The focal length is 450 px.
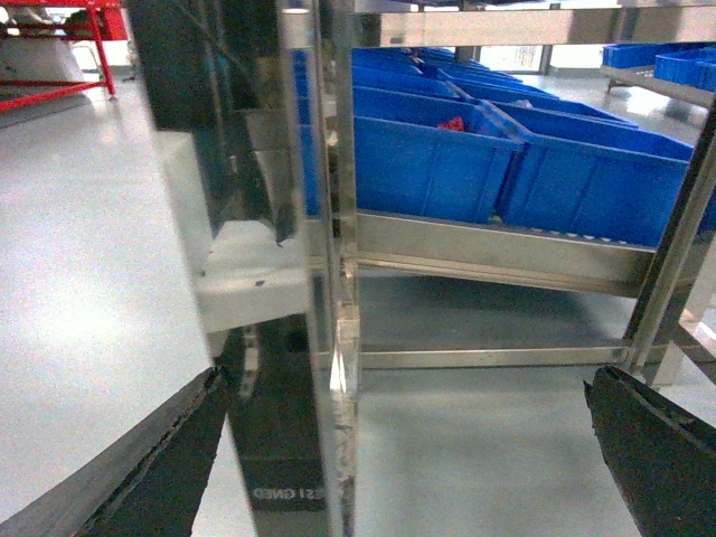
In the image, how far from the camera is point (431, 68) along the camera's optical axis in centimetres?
185.1

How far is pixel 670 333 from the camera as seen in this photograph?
769mm

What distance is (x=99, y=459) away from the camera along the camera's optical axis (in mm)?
71

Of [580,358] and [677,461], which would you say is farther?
[580,358]

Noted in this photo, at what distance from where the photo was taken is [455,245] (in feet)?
2.693

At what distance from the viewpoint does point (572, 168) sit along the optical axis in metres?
0.790

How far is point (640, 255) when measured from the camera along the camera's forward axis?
32.77 inches

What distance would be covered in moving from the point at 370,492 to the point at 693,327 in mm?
594

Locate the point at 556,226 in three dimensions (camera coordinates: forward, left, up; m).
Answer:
(0.858, -0.368, 0.100)

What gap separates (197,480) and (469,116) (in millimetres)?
1060

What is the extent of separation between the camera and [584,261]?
841 millimetres

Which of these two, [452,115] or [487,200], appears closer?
[487,200]

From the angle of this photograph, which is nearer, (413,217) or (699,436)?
(699,436)

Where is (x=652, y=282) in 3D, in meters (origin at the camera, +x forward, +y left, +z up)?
(0.812, -0.526, -0.008)

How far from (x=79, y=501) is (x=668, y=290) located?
35.64 inches

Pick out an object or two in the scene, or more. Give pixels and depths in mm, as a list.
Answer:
- steel rack post (346, 224): 667 mm

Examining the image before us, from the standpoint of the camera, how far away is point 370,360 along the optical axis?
899 millimetres

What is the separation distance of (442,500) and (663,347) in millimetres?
479
